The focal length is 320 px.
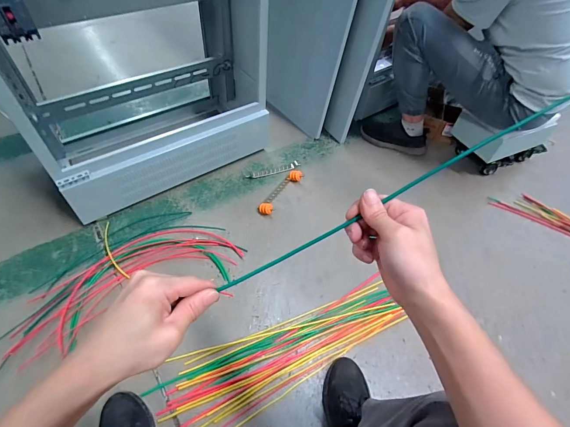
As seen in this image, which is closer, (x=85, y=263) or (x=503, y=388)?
(x=503, y=388)

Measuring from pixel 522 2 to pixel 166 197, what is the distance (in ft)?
3.846

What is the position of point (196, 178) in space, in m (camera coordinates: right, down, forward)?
(-0.322, -0.126, 1.168)

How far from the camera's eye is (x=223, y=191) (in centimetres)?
113.8

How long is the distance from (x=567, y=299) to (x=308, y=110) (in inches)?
41.18

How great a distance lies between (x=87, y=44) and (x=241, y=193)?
4.034ft

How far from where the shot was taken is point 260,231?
1053 millimetres

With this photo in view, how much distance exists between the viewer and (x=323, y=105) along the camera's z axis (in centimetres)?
123.8

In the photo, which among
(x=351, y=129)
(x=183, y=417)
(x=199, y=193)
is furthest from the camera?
(x=351, y=129)

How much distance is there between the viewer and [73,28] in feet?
5.014

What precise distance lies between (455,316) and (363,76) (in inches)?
40.77

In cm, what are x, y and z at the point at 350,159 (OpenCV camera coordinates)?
(26.6, -22.1, 130.9)

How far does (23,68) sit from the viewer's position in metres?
1.475

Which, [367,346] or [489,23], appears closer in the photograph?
[367,346]

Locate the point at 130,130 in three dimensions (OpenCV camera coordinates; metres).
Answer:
(-0.656, -0.352, 1.361)

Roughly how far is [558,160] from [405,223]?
1.626 m

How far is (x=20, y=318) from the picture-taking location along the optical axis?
0.832 metres

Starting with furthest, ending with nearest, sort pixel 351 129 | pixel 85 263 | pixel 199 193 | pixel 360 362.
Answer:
pixel 351 129, pixel 199 193, pixel 85 263, pixel 360 362

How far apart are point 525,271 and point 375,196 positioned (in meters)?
0.951

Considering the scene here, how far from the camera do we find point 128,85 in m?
1.029

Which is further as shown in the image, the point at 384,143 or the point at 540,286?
the point at 384,143

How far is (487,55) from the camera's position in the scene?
96.2cm

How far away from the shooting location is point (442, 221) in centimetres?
105.4
